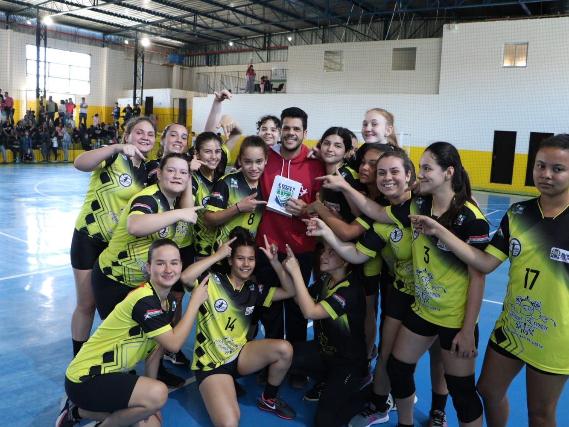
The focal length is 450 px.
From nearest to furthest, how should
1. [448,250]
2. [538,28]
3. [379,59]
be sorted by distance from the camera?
[448,250]
[538,28]
[379,59]

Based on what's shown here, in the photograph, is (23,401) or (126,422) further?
(23,401)

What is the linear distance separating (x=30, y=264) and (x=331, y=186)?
587 cm

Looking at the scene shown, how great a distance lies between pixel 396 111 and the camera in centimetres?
2170

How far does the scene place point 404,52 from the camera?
23.1 m

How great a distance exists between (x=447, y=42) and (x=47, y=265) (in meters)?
19.3

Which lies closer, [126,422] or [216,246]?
[126,422]

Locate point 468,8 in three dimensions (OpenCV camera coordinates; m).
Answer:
(9.36, -10.42, 23.15)

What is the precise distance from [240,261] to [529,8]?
2345cm

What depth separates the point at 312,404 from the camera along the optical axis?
3.93 meters

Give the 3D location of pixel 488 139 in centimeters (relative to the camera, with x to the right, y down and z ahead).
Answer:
(879, -319, 1959)

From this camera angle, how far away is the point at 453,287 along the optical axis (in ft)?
9.93

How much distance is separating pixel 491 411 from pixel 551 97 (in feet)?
61.7

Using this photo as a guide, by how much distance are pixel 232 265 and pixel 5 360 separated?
2.45 m

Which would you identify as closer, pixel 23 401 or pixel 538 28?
pixel 23 401

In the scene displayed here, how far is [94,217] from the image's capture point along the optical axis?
3.91 m

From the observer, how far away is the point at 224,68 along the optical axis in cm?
3356

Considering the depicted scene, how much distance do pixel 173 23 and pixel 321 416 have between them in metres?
29.5

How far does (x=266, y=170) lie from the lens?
4206 mm

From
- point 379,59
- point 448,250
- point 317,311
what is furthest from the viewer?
point 379,59

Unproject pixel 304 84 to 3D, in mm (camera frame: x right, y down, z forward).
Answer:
(1121, -7399, 25994)

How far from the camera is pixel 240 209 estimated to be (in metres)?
3.78

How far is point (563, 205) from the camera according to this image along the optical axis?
8.66 feet
